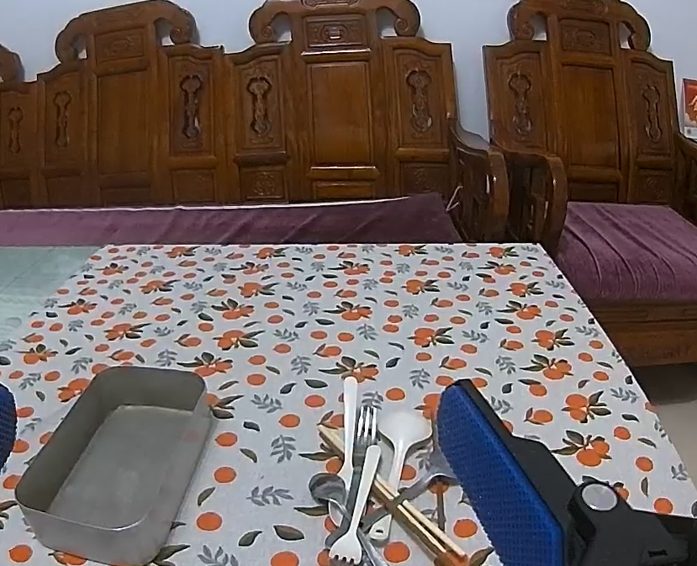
What's the distance to the white spoon near (401, 437) from the camera position? A rough figure will do.

approx. 478 mm

What depth would a depth sensor at the camera report for the surface at (113, 495)? A rough figure will do.

approx. 404 mm

Please report the distance between the lens and the tablecloth near (315, 315). A rough figure will do.

approx. 715 mm

The carved wooden sofa near (198, 130) further away than the white plastic fork near (357, 509)?

yes

I need the actual distance from the white plastic fork near (357, 509) to the metal tray near (118, 475), not the on-screen one. A rough figure will do.

approx. 223 mm

For this image, determine the depth of the metal tray near (118, 475). A rough figure will do.

approx. 427 mm

Find the depth of the surface at (120, 75). A rough figure will do.

approx. 1485 mm

